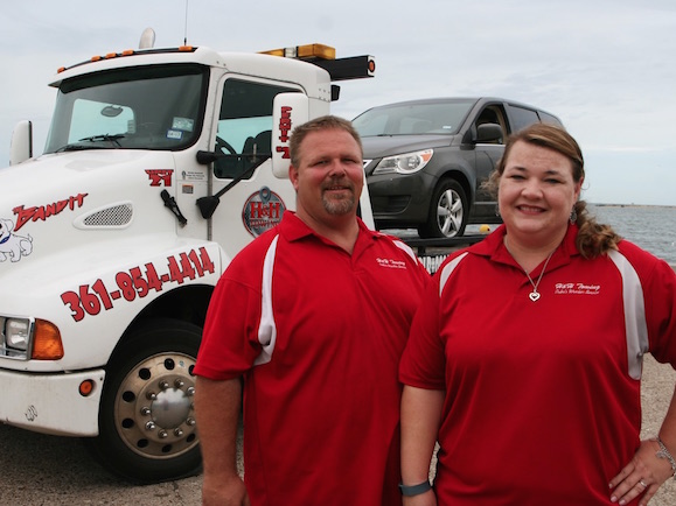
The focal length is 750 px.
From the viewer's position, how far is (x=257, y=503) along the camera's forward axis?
2.41 metres

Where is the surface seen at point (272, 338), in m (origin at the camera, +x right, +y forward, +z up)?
(-0.20, 2.31, -0.26)

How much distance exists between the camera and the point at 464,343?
6.95ft

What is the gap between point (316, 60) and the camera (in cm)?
575

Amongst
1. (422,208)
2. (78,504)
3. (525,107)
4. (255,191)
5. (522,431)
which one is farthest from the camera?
(525,107)

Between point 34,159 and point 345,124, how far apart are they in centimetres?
329

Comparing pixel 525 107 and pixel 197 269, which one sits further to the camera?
pixel 525 107

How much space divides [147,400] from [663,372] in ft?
17.7

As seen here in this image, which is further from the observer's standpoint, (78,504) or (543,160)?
(78,504)

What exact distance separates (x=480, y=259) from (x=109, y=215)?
277cm

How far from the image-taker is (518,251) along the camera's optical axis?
87.8 inches

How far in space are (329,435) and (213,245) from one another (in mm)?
2445

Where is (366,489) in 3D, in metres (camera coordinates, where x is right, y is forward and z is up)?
(0.09, 2.30, -0.72)

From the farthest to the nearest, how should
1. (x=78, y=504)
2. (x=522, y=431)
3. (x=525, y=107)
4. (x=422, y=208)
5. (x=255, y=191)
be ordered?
(x=525, y=107)
(x=422, y=208)
(x=255, y=191)
(x=78, y=504)
(x=522, y=431)

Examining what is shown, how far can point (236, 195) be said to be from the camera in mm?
4870

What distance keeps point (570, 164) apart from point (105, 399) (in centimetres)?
288

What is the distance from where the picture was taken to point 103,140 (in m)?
4.85

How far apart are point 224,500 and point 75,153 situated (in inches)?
128

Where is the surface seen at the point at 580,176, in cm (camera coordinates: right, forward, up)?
(73, 225, 23)

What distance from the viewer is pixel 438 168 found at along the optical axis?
679 cm

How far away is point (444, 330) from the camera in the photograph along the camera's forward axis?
220cm

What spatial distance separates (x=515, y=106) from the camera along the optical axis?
816 cm

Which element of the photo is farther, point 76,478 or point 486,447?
point 76,478
